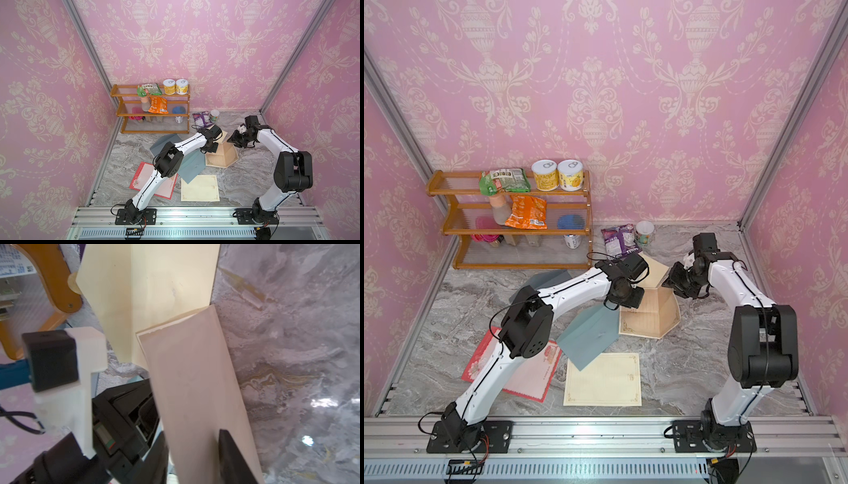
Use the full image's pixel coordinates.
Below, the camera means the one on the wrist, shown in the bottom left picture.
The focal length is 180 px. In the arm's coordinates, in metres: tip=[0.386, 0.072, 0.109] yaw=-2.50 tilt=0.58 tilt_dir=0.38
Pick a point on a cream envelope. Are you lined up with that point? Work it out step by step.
Cream envelope: at (171, 252)
Going straight down, the gripper lands at: (209, 418)
Error right in the image: about -0.084 m
Error up in the image: about 0.099 m
Image right, in the arm's axes = (cos(yaw), sin(yaw)) = (cos(-2.50), sin(-2.50)) = (-0.801, -0.598)
Image up, in the arm's axes = (-sin(yaw), cos(yaw)) = (0.598, -0.801)
Move = error right * image right + error up * image up = -0.084 * (-0.801, -0.598) + 0.099 * (0.598, -0.801) = (0.126, -0.029) m
New position = tip + move = (0.386, 0.072) + (0.126, -0.029) = (0.512, 0.043) m
Length of the move = sqrt(0.126^2 + (-0.029)^2) = 0.129 m
Lined up (within 0.02 m)? 0.129 >= 0.02, so no
